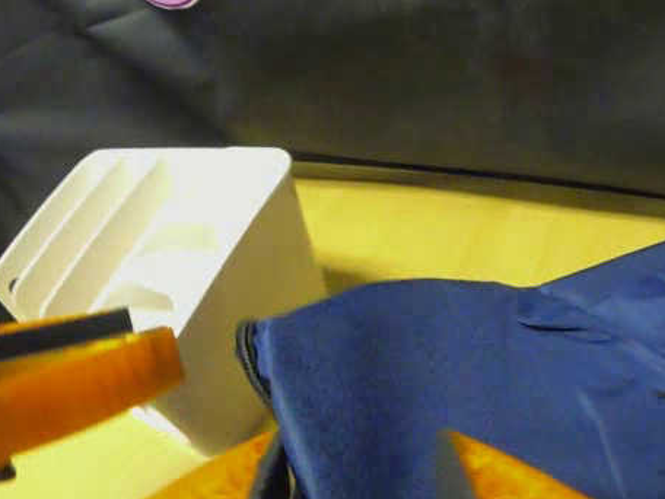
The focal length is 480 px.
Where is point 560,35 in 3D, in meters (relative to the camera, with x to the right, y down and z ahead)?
(0.206, -0.224, 0.352)

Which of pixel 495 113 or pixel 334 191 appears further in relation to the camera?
pixel 334 191

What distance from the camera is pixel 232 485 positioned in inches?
4.21

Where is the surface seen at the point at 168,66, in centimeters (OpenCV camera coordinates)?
(-22.7, -27.9, 56.5)

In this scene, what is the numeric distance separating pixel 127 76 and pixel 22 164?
333 mm

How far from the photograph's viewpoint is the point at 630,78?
1.160 feet

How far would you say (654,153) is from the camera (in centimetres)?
41.0

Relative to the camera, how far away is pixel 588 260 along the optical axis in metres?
0.441

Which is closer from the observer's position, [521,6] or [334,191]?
[521,6]

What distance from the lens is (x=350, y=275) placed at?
1.670ft

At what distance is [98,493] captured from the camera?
351 mm

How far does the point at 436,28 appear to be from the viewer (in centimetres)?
40.1

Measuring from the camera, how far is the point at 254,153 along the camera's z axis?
0.396 metres

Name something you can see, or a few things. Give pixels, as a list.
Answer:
- schoolbag (601, 391)

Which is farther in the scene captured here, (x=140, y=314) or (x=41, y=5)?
(x=41, y=5)

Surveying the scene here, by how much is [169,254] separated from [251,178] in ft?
0.329

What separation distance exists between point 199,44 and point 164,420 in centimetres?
47.7

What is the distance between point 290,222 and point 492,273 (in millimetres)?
221
